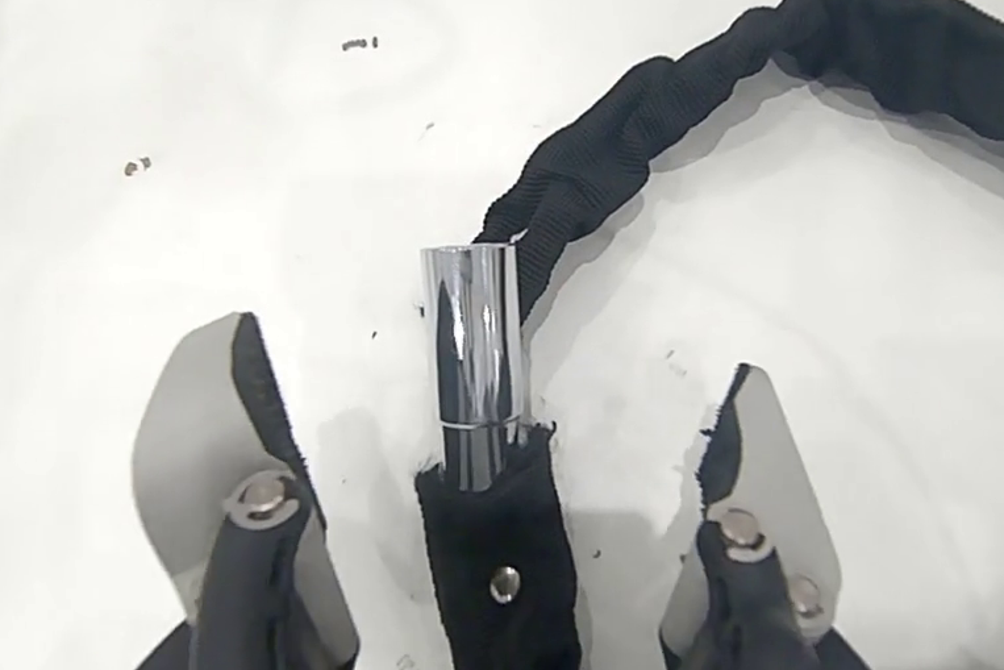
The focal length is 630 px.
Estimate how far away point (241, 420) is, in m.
0.091
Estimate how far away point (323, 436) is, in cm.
15.6
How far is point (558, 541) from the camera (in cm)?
12.4
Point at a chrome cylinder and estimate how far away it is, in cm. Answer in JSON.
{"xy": [479, 363], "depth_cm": 11.9}
